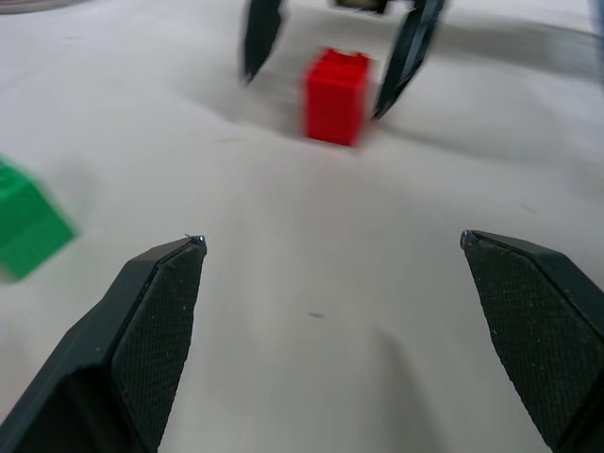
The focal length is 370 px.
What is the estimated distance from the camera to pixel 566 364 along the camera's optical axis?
2.48 inches

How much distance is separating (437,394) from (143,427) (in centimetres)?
9.4

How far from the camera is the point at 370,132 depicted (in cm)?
22.3

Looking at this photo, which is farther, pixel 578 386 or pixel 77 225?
pixel 77 225

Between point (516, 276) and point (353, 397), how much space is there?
0.072 m

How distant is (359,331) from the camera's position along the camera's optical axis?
0.462ft

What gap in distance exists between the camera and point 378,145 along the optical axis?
0.215 metres

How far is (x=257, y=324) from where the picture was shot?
0.141 m

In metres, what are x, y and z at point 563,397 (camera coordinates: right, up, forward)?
(0.045, -0.029, 0.063)

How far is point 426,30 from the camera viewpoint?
0.179m

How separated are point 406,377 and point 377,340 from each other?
16 millimetres

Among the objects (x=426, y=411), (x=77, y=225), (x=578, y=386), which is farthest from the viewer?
(x=77, y=225)

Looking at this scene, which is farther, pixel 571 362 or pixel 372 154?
pixel 372 154

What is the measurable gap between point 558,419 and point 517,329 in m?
0.017

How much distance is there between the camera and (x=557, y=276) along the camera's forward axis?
0.225 feet

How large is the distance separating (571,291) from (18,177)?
0.608ft

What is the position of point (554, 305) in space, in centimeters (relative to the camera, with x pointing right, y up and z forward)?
(4.5, -1.4, 6.6)

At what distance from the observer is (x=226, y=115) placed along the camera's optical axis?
0.239 meters

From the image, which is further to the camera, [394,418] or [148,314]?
[394,418]

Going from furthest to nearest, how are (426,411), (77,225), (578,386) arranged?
(77,225)
(426,411)
(578,386)

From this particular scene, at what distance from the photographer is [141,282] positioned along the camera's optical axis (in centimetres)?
6.9

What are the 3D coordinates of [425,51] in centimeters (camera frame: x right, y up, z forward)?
(6.2, 8.9, 18.5)

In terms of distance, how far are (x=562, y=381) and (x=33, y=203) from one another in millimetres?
184
